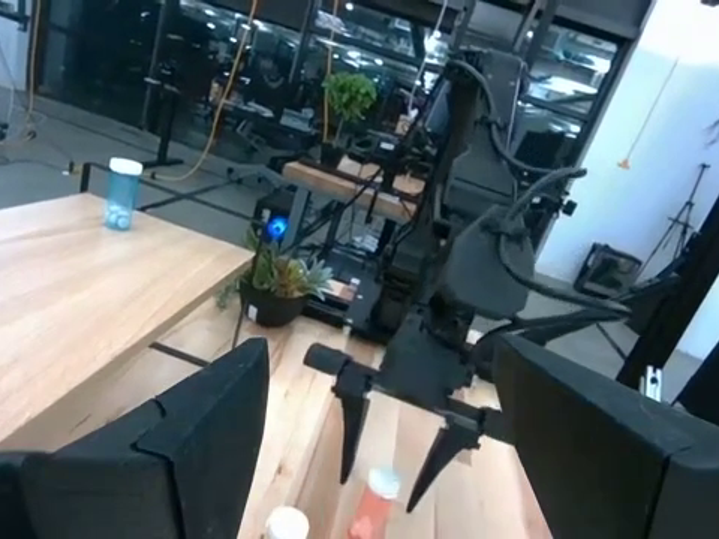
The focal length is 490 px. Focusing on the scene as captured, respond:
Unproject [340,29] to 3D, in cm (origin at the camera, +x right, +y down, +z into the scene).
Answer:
(-14.9, -184.8, 373.6)

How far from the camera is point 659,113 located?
4074mm

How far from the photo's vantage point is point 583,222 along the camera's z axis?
173.45 inches

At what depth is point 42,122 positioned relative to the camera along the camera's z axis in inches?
155.86

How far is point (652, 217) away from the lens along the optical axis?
430.7 centimetres

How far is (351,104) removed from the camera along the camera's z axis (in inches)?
88.45

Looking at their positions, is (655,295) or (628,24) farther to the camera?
(628,24)

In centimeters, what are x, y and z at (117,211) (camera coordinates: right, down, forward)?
(-22.6, -5.4, 44.1)

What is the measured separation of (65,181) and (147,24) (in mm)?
1531

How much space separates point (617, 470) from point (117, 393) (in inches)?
18.64

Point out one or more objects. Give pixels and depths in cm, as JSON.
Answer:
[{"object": "tiny red-capped bottle", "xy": [379, 502], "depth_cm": 37.4}]

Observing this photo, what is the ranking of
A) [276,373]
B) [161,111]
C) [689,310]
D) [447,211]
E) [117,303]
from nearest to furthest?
[117,303], [447,211], [276,373], [689,310], [161,111]

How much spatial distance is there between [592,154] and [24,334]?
15.251ft

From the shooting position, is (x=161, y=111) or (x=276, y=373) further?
(x=161, y=111)

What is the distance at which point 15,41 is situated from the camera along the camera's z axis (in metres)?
3.477

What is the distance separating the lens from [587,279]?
452.9 cm

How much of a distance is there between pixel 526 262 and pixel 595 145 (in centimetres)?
443.3

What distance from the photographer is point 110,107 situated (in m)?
4.040
